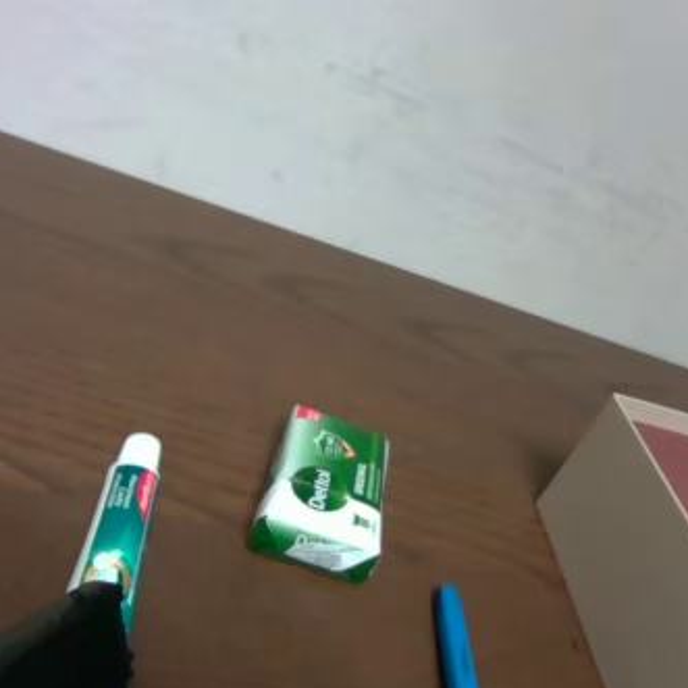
So is the green soap packet left of the fingers, or right of them? Tell me briefly.
Left, I think.
Along the gripper's pointing direction, how far is the fingertip plane from the green soap packet? (Unit: centimeters) Answer in a sentence.
It's 16.7cm.
